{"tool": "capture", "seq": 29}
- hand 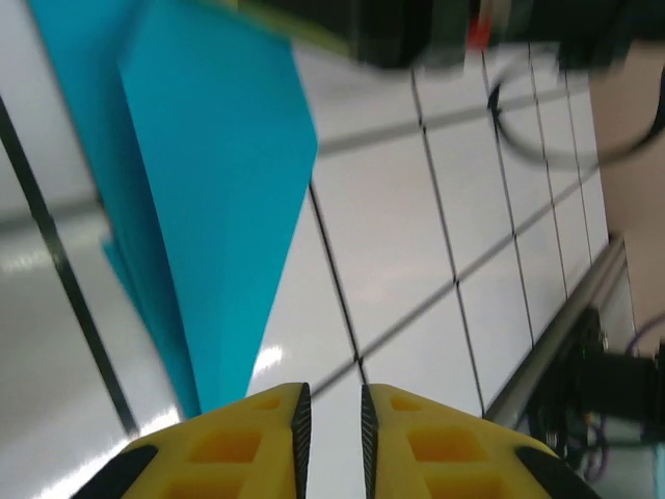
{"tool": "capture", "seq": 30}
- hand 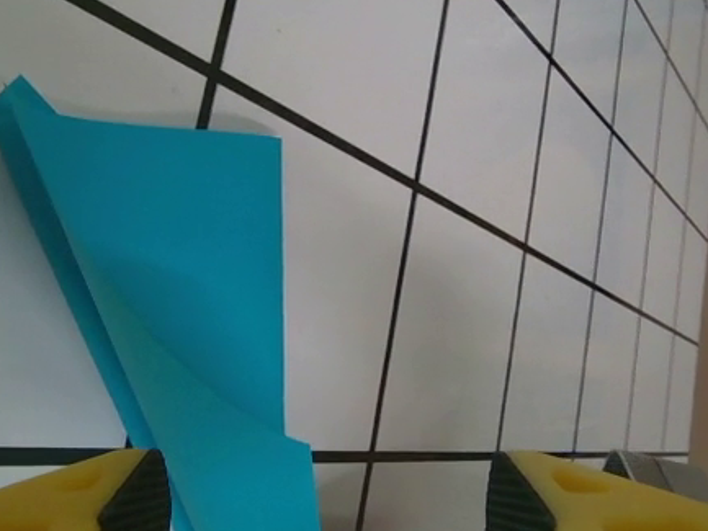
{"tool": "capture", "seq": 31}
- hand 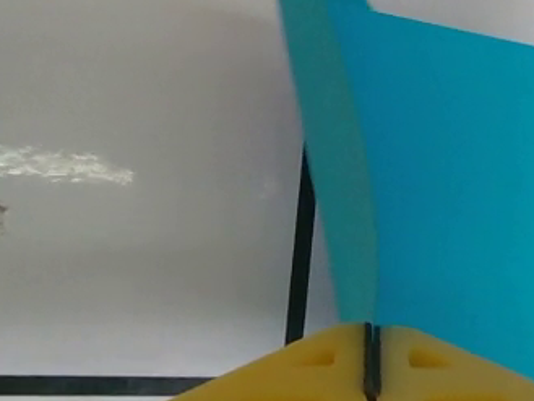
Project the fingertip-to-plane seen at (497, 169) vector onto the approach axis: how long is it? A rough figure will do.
4 cm
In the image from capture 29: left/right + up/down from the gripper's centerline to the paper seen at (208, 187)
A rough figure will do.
left by 5 cm / up by 3 cm
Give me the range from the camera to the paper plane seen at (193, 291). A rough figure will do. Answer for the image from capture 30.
17 cm
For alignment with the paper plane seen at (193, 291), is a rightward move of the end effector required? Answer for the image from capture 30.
no
